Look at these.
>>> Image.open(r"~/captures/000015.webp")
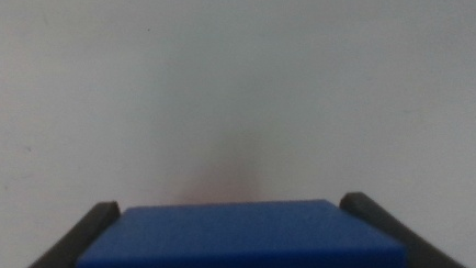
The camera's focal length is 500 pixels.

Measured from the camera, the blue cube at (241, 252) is 94 mm away.
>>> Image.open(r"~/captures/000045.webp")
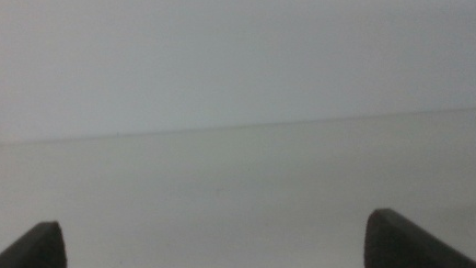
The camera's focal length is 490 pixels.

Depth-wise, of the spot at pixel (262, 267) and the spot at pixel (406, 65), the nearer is the spot at pixel (262, 267).
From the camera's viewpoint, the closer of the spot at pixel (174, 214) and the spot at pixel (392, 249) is the spot at pixel (392, 249).
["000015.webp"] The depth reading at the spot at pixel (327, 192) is 241 mm.
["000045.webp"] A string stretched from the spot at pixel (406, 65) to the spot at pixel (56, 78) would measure 459 mm.
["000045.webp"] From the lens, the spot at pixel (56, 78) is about 615 mm away.
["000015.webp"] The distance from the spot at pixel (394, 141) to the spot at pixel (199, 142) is 96 mm.
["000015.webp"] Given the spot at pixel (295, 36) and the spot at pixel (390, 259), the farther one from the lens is the spot at pixel (295, 36).
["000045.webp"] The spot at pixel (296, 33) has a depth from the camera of 624 mm.
